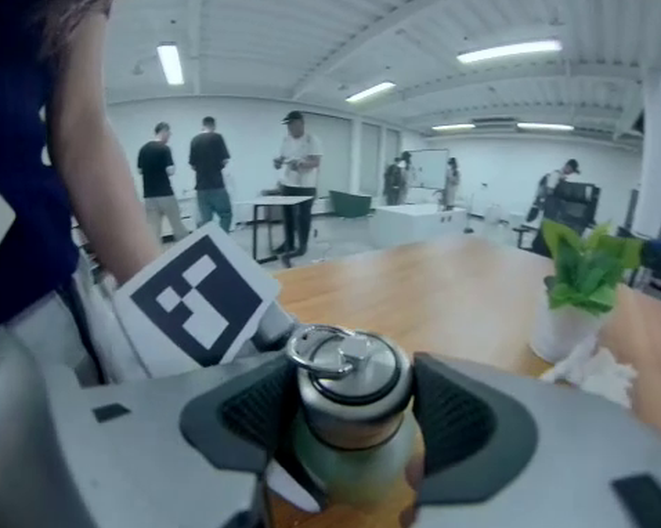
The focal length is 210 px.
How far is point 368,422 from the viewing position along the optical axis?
0.069 meters

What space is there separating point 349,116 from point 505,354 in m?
5.415

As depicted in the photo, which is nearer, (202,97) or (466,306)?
(466,306)

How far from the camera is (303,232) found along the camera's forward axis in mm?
2600

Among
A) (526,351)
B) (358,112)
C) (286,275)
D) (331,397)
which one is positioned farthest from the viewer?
(358,112)

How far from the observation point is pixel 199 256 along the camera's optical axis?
0.098 meters

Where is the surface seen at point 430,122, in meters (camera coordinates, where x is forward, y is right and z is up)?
(4.092, 2.407, 3.503)

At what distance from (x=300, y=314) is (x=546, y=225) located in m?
0.376

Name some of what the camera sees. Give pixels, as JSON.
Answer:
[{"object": "steel lid", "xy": [347, 372]}]

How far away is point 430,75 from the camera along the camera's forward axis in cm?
241.6

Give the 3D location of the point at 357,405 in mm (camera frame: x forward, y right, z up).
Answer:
(70, 9, -53)

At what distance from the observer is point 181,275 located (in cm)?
8.9

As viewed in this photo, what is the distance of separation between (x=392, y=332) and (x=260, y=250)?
106.08 inches

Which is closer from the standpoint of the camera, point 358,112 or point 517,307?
point 517,307

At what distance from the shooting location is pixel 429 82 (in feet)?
8.660

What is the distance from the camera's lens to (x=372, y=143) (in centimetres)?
468.1

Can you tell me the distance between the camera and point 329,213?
4.592 meters

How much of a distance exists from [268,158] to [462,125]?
4535mm
